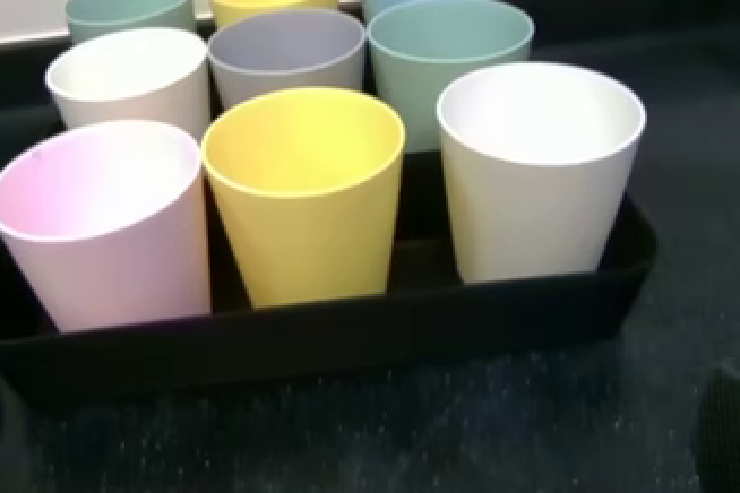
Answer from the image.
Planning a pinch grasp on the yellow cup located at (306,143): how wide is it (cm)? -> Somewhere near 6.2 centimeters.
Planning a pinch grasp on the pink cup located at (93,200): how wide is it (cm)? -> Somewhere near 6.4 centimeters.
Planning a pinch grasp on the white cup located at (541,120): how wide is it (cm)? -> Somewhere near 6.3 centimeters.
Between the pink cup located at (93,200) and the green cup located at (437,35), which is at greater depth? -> The green cup is further away.
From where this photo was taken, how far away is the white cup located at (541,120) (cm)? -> 29.2 centimeters from the camera.
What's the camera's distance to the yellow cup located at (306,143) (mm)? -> I'd say 292 millimeters.
